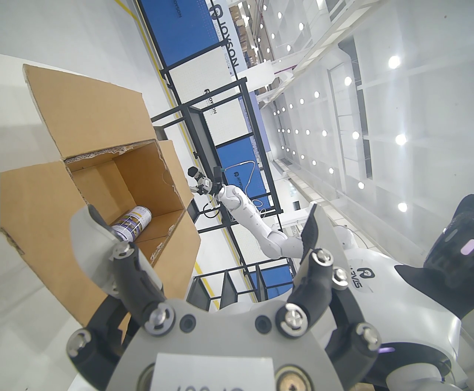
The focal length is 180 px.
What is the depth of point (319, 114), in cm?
518.6
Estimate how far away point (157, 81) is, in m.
2.578
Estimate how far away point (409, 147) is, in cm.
344.2
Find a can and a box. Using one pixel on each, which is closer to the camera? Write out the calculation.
Can: at (134, 221), depth ~ 46.0 cm
Box: at (114, 166), depth ~ 52.0 cm
Comparison: 46.0 < 52.0
Closer to the camera: can
